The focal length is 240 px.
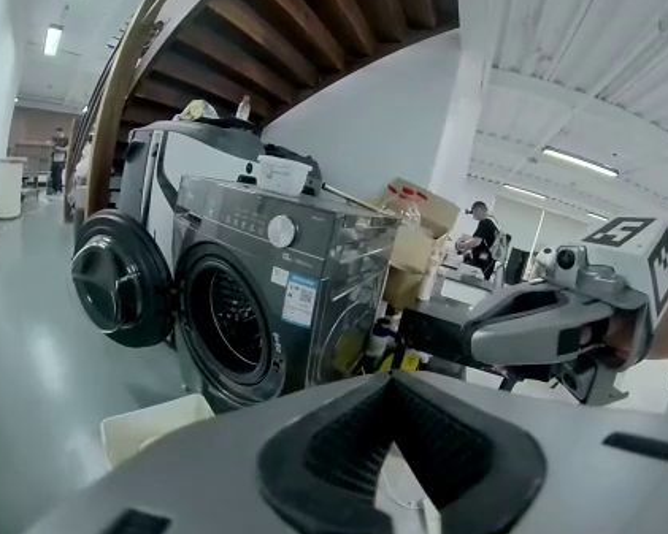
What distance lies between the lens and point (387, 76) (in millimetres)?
1653

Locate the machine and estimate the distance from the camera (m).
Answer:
[278, 301], 0.538 m

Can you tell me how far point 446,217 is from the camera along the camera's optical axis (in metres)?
1.558

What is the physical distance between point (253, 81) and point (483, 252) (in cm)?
276.9

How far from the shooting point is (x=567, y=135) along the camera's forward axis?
1996mm

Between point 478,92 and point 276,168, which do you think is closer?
point 276,168

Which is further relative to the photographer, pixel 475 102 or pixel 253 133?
pixel 475 102

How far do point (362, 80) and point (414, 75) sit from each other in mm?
465

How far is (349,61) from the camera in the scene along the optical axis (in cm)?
169.1

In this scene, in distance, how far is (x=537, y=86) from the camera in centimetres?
150.4

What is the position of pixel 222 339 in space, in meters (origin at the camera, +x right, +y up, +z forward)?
(-0.397, -0.257, 0.833)

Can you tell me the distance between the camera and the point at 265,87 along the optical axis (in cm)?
170.9

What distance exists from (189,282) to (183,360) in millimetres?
368

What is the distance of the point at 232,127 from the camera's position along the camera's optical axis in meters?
1.008

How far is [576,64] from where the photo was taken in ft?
3.215

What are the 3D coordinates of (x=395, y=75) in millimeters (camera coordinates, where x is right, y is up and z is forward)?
(452, 1633, 1623)

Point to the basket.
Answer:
(146, 423)

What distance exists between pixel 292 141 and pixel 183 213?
1.790 m

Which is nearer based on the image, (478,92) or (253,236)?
(253,236)
